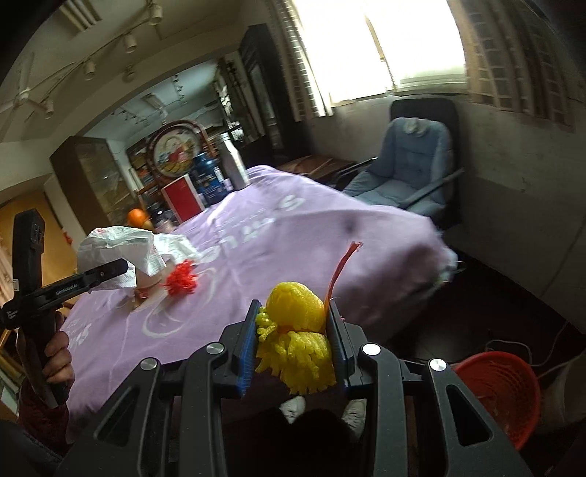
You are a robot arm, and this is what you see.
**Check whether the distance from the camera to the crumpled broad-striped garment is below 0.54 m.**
I don't see any crumpled broad-striped garment in this image.

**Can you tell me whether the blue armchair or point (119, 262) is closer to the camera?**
Point (119, 262).

